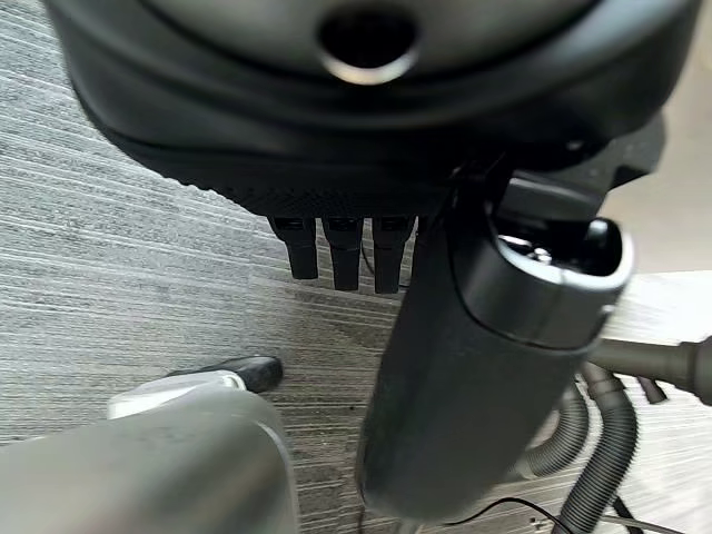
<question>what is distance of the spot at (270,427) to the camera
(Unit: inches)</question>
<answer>It's roughly 7.4 inches from the lens.</answer>
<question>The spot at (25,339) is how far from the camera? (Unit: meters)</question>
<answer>Around 0.475 meters.</answer>
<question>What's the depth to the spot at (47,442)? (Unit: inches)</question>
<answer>4.8 inches from the camera.</answer>
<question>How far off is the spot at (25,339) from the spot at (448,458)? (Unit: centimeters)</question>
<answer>Close to 65.4 centimeters.</answer>
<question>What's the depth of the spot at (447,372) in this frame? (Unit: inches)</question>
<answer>Roughly 2.5 inches from the viewpoint.</answer>
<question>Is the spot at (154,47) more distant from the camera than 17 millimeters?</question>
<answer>yep</answer>
